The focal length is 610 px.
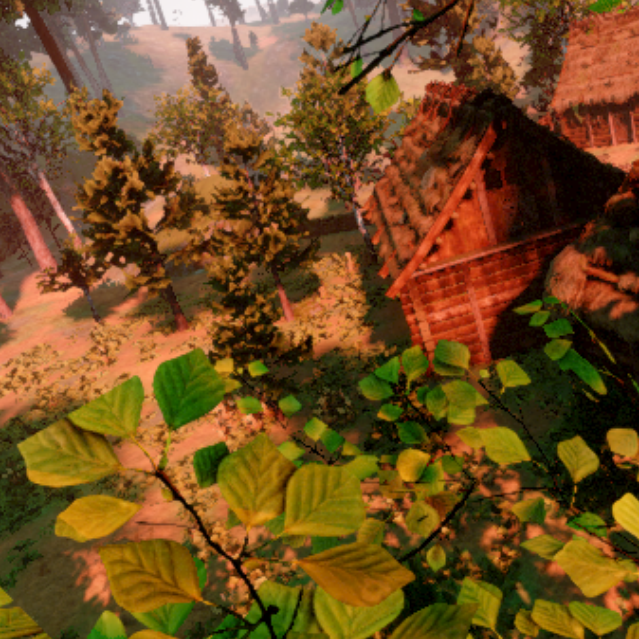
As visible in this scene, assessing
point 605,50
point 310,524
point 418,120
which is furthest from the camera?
point 605,50

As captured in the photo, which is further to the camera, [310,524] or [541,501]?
[541,501]

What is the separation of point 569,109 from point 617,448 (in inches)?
1601

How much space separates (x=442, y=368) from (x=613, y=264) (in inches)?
485

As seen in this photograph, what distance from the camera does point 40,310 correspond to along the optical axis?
4259 centimetres

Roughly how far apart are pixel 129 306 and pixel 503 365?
39.1m

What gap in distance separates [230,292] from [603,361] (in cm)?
1092

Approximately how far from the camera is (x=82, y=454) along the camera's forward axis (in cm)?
175

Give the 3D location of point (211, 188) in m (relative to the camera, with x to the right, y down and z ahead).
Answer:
(-7.94, -9.87, 45.07)

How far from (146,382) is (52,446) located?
26268mm

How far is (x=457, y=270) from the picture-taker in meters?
18.6

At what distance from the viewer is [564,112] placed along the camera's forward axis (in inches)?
1551

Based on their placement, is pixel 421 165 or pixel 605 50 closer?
pixel 421 165

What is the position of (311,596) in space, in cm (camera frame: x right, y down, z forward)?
(-2, 92, 213)

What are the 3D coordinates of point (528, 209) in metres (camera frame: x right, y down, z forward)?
(6.48, -3.44, 18.19)

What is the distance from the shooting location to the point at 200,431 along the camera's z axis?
882 inches

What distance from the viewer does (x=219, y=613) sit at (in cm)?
1473

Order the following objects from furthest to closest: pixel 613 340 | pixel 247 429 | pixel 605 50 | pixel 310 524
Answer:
pixel 605 50, pixel 247 429, pixel 613 340, pixel 310 524

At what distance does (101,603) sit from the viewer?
16234 mm

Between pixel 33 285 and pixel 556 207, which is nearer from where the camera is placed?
pixel 556 207

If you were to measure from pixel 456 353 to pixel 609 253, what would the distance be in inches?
477

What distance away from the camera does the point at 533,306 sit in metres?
5.30

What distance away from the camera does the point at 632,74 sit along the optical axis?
1383 inches
